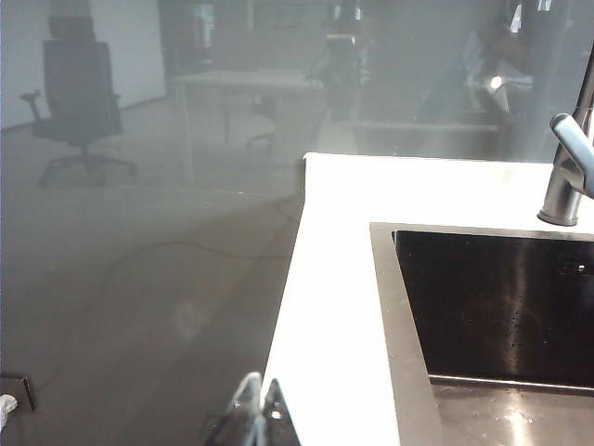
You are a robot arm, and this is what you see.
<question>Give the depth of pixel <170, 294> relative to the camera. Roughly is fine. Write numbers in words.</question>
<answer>seventy-two centimetres</answer>
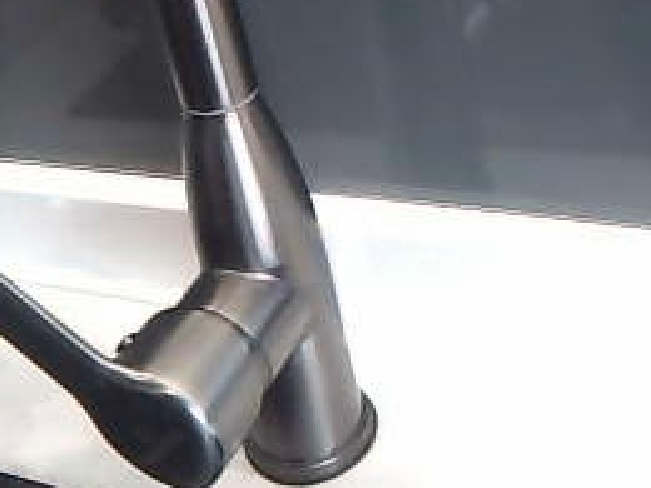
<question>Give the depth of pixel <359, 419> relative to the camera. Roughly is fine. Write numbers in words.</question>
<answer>forty-one centimetres</answer>
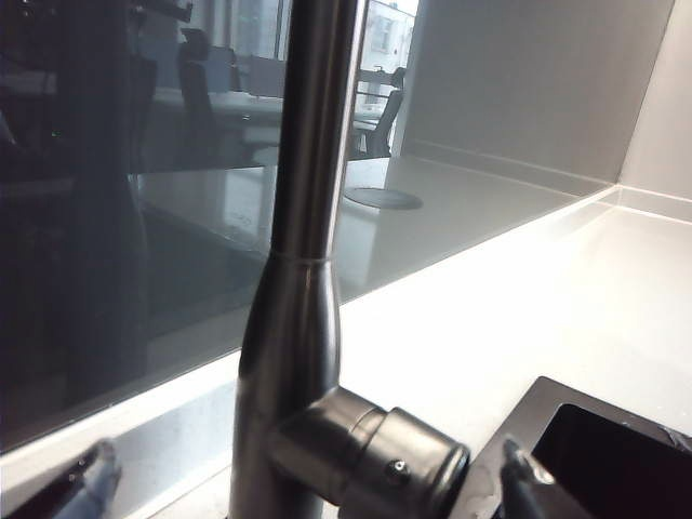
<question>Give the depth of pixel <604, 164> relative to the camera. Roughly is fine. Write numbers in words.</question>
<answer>one hundred centimetres</answer>
